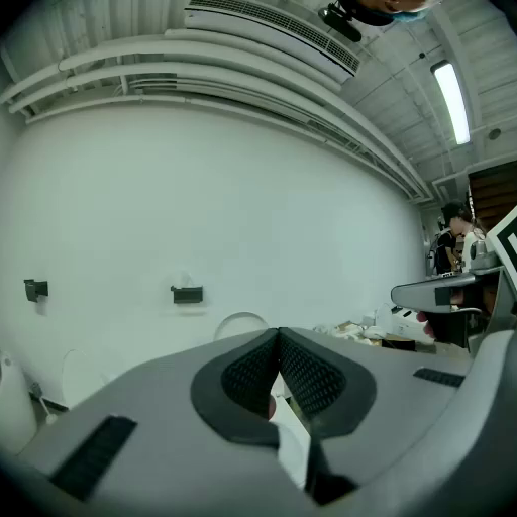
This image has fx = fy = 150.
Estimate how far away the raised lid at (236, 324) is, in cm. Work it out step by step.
Physical size ≈ 25.5 cm
Opposite edges: (216, 328), (264, 319)
Apparent size = sqrt((264 - 216)^2 + (328 - 319)^2) = 49 px
Distance = focal length * physical size / apparent size = 150 * 25.5 / 49 = 78.1 cm
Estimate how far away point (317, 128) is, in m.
1.261
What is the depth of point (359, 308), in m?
1.382
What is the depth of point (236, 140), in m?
0.963
